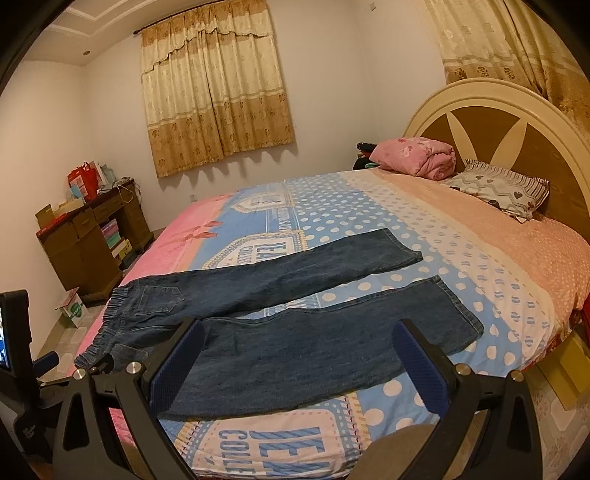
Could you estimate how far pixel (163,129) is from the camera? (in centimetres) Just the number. 185.0
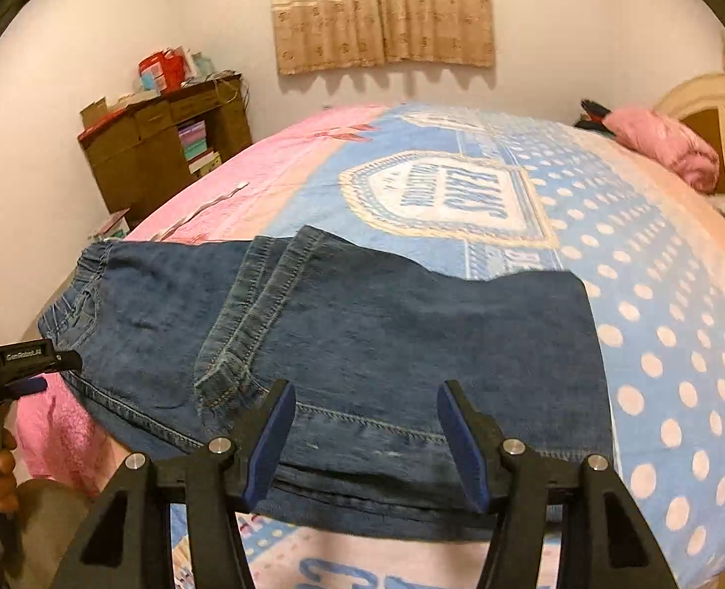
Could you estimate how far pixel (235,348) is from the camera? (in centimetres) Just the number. 21.0
